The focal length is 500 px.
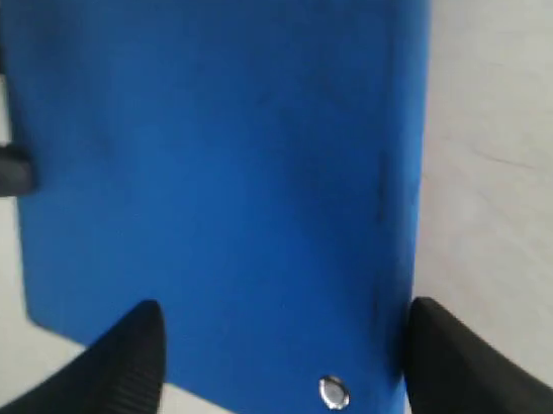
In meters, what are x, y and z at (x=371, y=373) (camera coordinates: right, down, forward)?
(0.022, 0.039, 0.118)

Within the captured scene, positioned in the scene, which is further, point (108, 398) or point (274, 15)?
point (274, 15)

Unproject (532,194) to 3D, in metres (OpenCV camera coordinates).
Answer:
(0.064, -0.003, 0.124)

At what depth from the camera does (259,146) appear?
12.3cm

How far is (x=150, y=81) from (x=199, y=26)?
0.024m

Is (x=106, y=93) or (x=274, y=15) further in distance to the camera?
(x=106, y=93)

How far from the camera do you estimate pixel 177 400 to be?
20.9cm

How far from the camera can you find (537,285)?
12.7 centimetres

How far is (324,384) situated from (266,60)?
81 mm

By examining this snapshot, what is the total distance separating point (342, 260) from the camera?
0.380ft

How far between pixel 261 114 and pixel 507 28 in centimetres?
6.4

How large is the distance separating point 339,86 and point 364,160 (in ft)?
0.056

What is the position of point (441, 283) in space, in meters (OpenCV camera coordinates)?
(0.046, 0.022, 0.141)

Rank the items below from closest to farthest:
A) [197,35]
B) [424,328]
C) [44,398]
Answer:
[44,398] < [424,328] < [197,35]

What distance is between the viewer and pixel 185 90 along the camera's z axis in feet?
0.439

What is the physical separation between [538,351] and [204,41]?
0.117 m

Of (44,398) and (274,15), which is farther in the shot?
(274,15)

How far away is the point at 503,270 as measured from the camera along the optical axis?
131 millimetres

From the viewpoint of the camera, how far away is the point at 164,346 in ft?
0.393

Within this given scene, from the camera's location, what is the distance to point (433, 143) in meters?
0.136

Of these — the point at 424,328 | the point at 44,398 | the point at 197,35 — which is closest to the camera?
the point at 44,398

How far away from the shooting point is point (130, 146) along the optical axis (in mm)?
151

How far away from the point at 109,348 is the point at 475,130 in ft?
0.332
